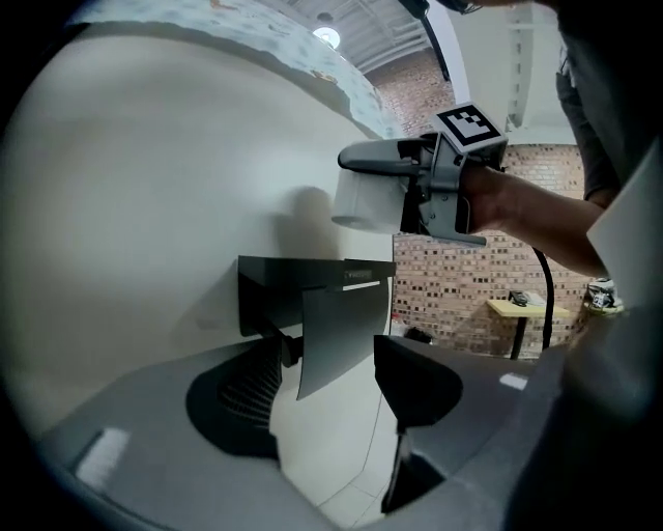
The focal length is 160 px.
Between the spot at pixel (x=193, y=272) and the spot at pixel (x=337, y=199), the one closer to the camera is the spot at pixel (x=193, y=272).
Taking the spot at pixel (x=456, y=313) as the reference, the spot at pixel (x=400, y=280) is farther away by 0.59 m.
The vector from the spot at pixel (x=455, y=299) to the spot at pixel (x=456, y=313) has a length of 0.19 m.
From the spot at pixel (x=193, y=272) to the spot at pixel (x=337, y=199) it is 0.18 m.
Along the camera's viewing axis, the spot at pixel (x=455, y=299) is 1.65 m out.
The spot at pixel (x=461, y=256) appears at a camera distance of 1.61 m.
